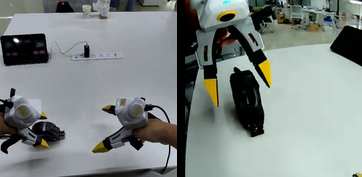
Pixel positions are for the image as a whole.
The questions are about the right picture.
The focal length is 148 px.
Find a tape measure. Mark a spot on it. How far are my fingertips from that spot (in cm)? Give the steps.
Where the fingertips would meet: at (271, 169), depth ≈ 12.5 cm
Tape measure: at (247, 99), depth ≈ 23.8 cm
Forward = object depth − fingertip depth = 23.8 − 12.5 = 11.3 cm
Right of the fingertips ≈ -3.6 cm
Down from the fingertips ≈ -6.5 cm
Total distance = √(forward² + right² + down²) = √(11.3² + (-3.6)² + (-6.5)²) = 13.5 cm
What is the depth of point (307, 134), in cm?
24.0
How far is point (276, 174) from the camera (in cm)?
19.0
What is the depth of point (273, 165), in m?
0.202
